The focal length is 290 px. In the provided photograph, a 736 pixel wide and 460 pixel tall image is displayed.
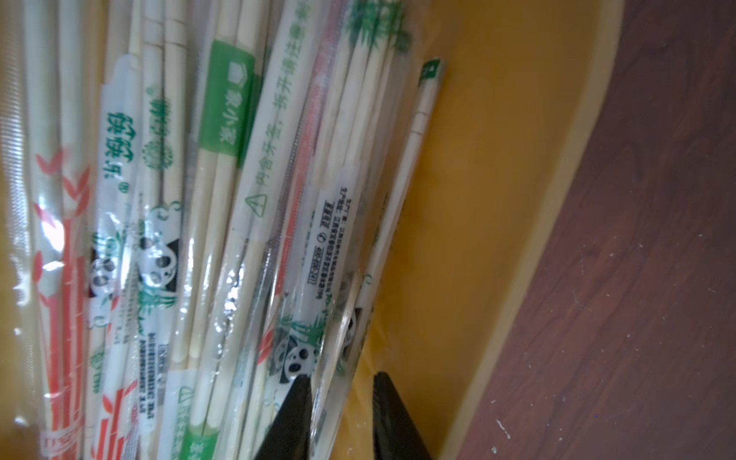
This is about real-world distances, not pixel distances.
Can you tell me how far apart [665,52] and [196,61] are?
0.660 feet

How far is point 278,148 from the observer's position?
90 millimetres

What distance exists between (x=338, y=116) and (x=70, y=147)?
0.266 feet

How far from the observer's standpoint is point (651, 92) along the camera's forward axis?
147mm

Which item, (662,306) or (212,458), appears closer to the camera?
(212,458)

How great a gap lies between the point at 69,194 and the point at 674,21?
25.0 centimetres

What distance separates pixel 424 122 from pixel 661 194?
15.1 cm

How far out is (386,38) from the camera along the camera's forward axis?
90 millimetres

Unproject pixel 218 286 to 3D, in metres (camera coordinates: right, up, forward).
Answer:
(-0.051, -0.018, 0.095)

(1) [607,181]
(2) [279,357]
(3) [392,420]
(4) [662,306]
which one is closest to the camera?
(3) [392,420]

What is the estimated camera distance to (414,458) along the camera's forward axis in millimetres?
65

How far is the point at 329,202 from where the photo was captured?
0.094m

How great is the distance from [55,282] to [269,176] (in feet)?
0.251

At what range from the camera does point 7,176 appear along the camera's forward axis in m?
0.078

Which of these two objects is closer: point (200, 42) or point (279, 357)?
point (200, 42)

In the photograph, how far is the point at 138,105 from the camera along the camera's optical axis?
80mm

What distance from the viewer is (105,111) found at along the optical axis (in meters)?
0.078

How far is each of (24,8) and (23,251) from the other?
2.61 inches

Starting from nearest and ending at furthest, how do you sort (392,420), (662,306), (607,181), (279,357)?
1. (392,420)
2. (279,357)
3. (607,181)
4. (662,306)

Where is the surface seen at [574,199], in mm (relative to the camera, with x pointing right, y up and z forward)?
(103, 14, 151)

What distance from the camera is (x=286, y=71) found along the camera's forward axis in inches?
3.34

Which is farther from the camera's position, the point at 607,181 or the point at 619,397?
the point at 619,397

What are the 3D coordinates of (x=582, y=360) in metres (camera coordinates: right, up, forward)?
(0.128, -0.073, 0.181)
